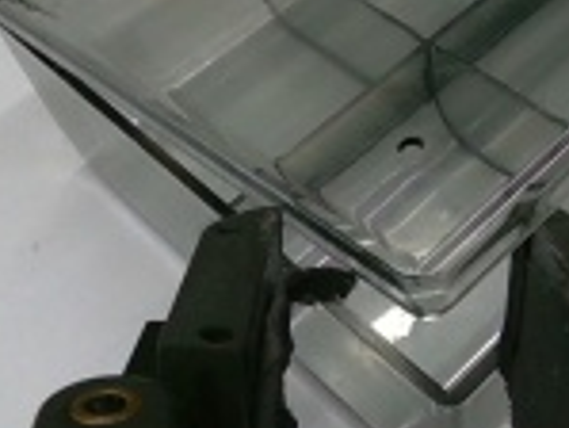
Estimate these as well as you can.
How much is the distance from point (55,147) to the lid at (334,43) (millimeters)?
Approximately 73mm
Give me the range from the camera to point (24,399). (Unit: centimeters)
Approximately 16.9cm
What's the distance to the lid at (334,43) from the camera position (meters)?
Approximately 0.204m
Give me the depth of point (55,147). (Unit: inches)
Approximately 8.2in
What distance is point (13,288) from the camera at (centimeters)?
Approximately 18.6cm
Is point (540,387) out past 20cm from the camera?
No
